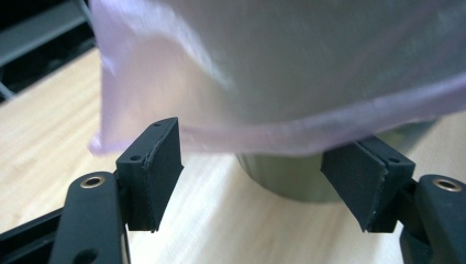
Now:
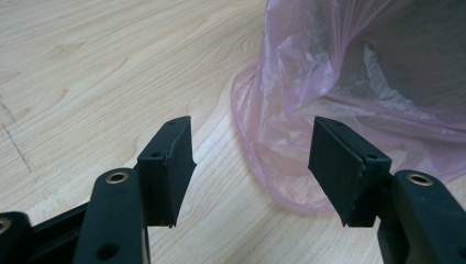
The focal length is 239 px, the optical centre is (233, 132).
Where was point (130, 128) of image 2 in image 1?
hidden
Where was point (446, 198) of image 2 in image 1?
on the gripper
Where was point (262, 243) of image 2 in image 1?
out of view
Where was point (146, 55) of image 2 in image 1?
[90, 160]
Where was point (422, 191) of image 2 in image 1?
on the gripper
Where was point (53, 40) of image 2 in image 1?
[8, 161]
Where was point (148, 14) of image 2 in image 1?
[94, 113]
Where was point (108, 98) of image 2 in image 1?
hidden
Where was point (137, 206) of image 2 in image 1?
on the gripper
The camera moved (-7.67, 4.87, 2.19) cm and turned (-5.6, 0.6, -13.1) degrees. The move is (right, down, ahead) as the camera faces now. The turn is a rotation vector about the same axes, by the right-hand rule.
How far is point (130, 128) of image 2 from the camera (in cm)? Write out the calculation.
In image 1: hidden, so can't triangulate
Depth by eye: about 19.4 cm
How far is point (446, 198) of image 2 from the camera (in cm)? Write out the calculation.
In image 1: it moves with the camera, so can't triangulate
Depth by eye: about 6.1 cm
